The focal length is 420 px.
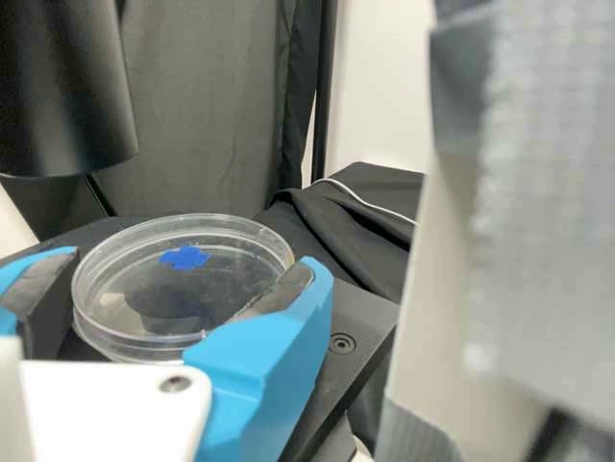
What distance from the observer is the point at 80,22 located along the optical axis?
0.389 feet

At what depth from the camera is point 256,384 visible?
7.1 cm

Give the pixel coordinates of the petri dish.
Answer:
(179,299)

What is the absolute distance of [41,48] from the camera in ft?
0.376

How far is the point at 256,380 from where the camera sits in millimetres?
71

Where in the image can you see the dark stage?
(360, 322)
